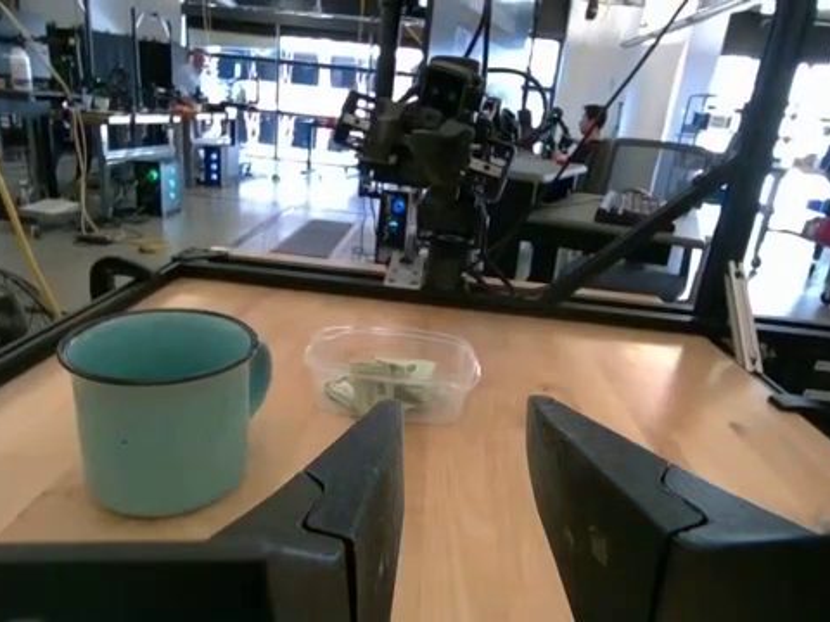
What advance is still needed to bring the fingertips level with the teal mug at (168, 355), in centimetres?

25.7 centimetres

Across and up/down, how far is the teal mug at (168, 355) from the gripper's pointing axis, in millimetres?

178 millimetres left, 101 millimetres down

